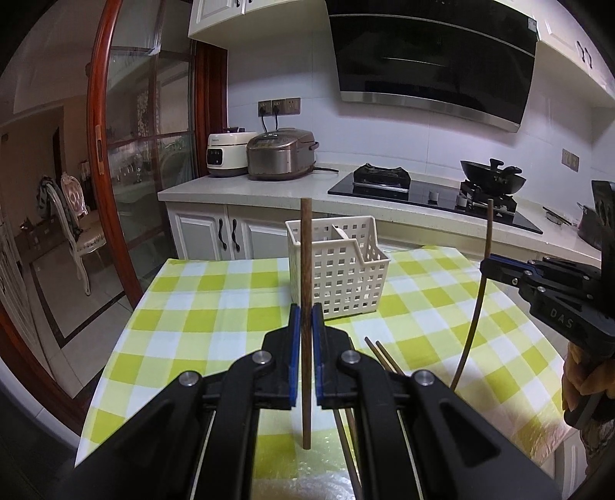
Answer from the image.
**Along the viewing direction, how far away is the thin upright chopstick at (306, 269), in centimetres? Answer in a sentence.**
The depth of the thin upright chopstick at (306, 269) is 11.6 cm.

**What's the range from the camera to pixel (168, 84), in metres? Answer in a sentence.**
From the viewpoint of this photo, pixel (168, 84) is 0.890 m away.

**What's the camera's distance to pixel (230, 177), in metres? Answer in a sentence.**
In camera coordinates, pixel (230, 177) has a depth of 1.082 m.

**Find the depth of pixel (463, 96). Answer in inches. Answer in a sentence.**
The range from the camera to pixel (463, 96) is 27.3 in.

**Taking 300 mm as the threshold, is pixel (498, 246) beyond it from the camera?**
yes

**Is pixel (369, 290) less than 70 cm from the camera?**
yes

